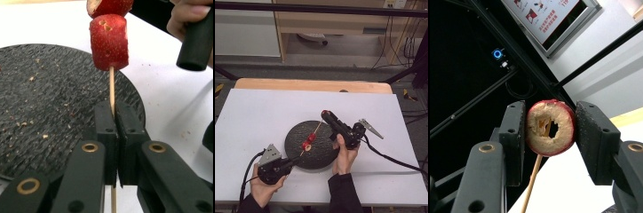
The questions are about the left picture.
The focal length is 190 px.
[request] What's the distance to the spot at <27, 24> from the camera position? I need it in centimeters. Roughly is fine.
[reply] 35 cm.
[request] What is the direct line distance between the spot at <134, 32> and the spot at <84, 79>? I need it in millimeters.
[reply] 258 mm.
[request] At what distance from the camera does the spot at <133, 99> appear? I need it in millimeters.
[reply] 239 mm.
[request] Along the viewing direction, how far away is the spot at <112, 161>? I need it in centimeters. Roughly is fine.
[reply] 8 cm.
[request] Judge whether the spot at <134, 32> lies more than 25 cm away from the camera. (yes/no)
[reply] Yes.
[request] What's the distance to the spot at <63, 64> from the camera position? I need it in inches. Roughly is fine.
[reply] 10 in.
